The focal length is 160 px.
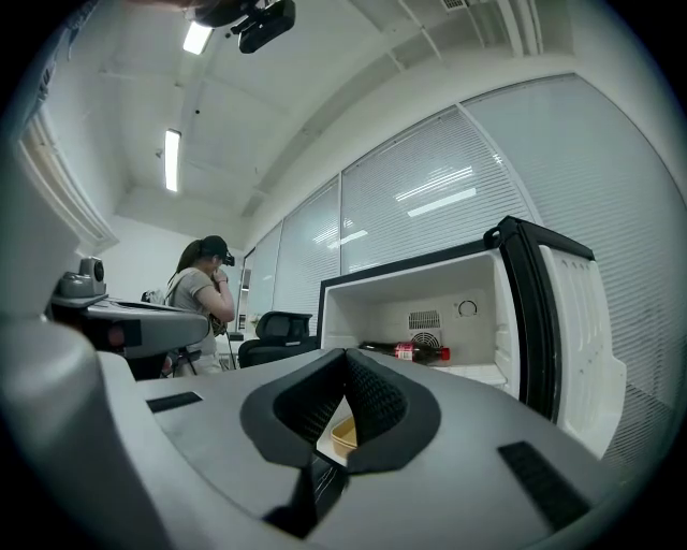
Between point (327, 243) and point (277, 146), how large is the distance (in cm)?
190.8

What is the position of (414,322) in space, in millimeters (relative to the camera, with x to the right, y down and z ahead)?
(197, 141, 427)

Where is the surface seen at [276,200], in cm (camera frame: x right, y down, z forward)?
(-110.5, -117.1, 237.5)

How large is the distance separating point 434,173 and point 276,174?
2.661 metres

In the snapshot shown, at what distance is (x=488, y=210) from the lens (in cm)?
54.1

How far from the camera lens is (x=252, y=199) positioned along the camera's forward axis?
9.399 ft

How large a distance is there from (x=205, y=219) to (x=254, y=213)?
3.597 feet

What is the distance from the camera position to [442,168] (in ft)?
2.334

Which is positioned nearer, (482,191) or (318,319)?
(318,319)

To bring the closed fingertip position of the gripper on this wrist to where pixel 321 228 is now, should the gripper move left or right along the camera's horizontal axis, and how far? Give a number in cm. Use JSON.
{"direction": "left", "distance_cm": 19.4}

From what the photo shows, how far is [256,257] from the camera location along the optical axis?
2568mm

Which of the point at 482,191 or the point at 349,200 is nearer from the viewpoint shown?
the point at 482,191

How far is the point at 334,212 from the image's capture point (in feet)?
4.179

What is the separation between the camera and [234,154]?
188.2 cm

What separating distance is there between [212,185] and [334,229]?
2982 millimetres

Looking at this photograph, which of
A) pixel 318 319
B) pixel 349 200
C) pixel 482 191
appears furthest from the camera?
pixel 349 200

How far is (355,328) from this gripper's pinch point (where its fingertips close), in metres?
0.368

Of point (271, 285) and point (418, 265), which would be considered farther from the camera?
point (271, 285)

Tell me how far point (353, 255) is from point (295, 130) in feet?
6.571

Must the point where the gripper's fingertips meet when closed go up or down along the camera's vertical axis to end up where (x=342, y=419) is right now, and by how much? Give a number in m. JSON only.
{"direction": "down", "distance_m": 0.327}

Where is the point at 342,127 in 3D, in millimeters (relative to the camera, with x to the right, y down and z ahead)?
(-23, -1686, 1504)

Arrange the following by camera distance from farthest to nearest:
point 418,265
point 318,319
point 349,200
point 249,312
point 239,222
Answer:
point 239,222 > point 249,312 > point 349,200 > point 318,319 > point 418,265

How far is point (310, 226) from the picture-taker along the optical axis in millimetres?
1488

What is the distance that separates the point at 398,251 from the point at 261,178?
2.853 meters

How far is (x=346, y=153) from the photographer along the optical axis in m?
1.336

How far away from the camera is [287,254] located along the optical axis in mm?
1709

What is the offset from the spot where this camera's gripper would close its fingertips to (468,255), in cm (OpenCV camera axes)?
(20.1, -8.1, 11.2)
